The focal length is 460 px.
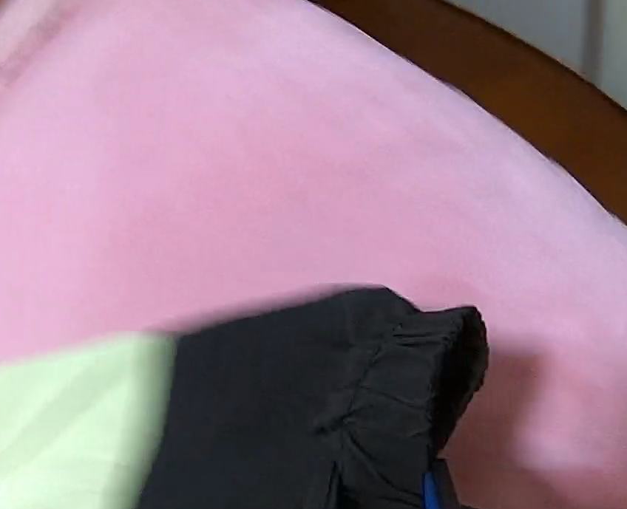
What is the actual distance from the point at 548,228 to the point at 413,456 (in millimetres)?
137

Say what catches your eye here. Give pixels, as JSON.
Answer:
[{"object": "black sleeve cuff", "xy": [399, 364]}]

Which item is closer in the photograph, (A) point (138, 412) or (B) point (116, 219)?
(A) point (138, 412)

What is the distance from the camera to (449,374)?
135mm

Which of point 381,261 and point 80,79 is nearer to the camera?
point 381,261

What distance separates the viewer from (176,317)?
0.250 m

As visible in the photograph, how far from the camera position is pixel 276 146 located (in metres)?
0.292

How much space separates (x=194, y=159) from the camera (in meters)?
0.327

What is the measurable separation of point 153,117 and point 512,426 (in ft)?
1.290

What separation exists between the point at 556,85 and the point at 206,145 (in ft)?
3.153

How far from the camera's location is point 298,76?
1.087 ft

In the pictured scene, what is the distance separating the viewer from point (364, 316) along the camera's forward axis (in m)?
0.177

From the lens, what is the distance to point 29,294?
355 millimetres

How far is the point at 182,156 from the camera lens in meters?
0.337

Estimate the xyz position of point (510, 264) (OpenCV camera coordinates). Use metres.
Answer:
(0.086, 0.002, 0.187)

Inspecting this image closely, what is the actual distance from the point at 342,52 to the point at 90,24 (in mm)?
820

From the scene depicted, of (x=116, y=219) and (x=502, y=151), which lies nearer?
(x=502, y=151)

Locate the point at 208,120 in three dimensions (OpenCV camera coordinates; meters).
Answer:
(-0.085, -0.110, 0.348)
